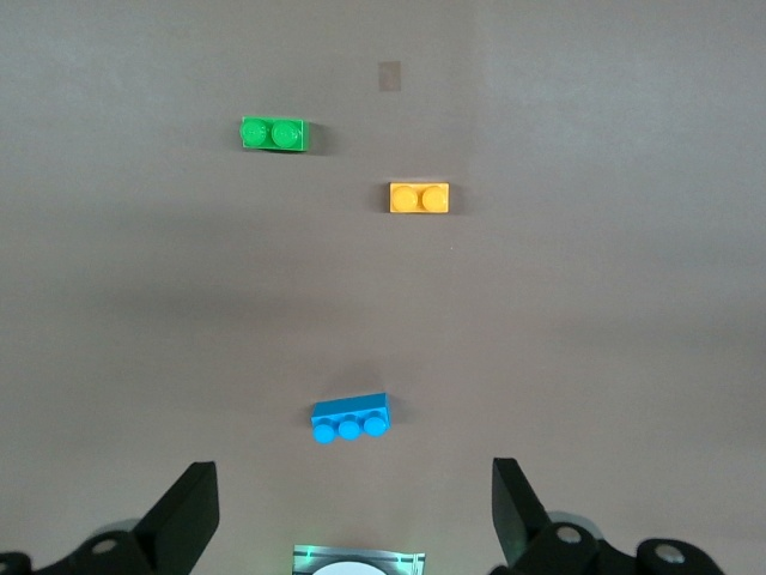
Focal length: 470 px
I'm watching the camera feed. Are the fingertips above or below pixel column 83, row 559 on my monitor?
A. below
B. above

B

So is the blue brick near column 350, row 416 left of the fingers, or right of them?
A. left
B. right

A

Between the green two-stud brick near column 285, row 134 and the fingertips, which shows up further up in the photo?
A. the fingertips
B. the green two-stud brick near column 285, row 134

B

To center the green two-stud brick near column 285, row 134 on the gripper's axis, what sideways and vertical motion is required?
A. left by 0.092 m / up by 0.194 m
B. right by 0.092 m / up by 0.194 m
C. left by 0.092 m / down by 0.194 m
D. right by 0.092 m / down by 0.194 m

A

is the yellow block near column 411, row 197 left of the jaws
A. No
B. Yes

A

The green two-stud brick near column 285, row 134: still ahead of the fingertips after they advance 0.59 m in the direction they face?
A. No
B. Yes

A

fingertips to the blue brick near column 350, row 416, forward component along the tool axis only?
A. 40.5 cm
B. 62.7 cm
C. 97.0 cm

A

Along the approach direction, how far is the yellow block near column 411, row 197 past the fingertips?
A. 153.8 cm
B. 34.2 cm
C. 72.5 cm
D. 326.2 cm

B

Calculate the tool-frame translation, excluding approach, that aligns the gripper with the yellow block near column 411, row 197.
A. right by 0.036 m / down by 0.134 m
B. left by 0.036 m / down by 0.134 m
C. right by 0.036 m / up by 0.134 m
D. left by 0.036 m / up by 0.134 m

C

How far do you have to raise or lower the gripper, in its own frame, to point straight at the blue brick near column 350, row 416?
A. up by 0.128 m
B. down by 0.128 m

B

